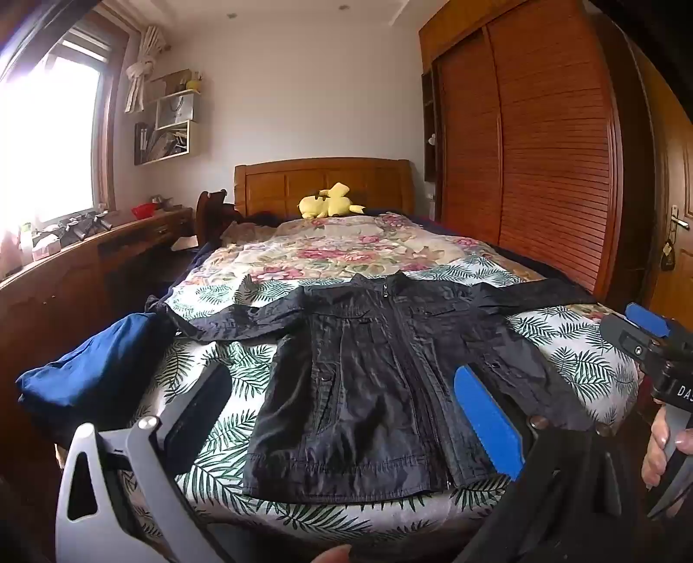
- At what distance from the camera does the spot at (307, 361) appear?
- ~44.0 centimeters.
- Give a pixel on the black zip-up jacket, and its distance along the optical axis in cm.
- (368, 373), 41.1 centimeters
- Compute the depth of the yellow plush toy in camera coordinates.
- ~183.1 centimeters.
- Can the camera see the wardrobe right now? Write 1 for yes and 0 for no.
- 1
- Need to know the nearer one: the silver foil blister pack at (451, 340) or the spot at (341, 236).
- There isn't a silver foil blister pack in this view.
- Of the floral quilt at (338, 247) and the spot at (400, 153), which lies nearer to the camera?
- The floral quilt at (338, 247).
